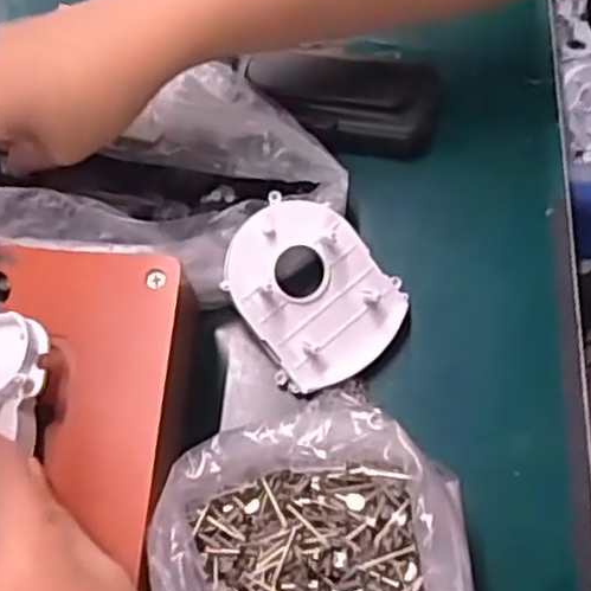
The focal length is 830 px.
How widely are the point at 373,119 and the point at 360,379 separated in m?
0.13

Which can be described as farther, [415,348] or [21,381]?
[415,348]

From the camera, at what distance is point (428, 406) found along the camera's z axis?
38.2 centimetres

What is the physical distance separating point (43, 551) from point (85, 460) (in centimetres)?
6.8

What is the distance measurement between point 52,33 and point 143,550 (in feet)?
0.70

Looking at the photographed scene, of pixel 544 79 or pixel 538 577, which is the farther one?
pixel 544 79

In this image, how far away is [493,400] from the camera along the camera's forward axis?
0.38 meters

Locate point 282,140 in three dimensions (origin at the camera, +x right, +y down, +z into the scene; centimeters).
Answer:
(-0.6, -7.3, 39.0)

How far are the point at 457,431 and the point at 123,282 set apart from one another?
0.16 metres

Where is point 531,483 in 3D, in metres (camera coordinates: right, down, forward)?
(0.105, 0.084, 0.366)

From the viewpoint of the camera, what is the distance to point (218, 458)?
0.984 ft

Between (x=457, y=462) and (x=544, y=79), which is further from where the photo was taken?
(x=544, y=79)

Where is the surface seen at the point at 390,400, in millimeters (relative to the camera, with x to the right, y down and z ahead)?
(44, 49, 383)

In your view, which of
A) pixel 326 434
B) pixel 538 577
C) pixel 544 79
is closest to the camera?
pixel 326 434

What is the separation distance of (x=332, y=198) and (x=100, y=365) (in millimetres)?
136

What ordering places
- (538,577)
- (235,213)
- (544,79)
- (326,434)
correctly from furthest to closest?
1. (544,79)
2. (235,213)
3. (538,577)
4. (326,434)

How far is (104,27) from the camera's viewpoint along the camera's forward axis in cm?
34.6

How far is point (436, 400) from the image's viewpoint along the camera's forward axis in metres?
0.38

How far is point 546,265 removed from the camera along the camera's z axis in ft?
1.32

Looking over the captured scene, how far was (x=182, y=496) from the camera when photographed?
302 mm

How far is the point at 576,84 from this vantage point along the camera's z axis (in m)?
0.78

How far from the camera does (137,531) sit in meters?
0.30

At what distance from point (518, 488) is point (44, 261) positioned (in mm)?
226
